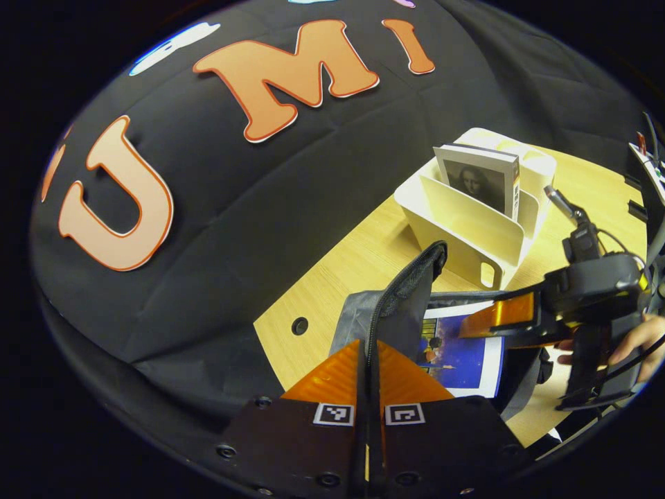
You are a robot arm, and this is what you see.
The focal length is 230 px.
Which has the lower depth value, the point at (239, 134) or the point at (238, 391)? The point at (239, 134).
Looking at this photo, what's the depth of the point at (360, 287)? 0.545 m.
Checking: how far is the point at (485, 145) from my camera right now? 0.377 m.
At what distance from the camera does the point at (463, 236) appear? 0.429 m.
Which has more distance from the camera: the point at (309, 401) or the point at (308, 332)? The point at (308, 332).
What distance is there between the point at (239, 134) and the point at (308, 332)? 0.545 m.
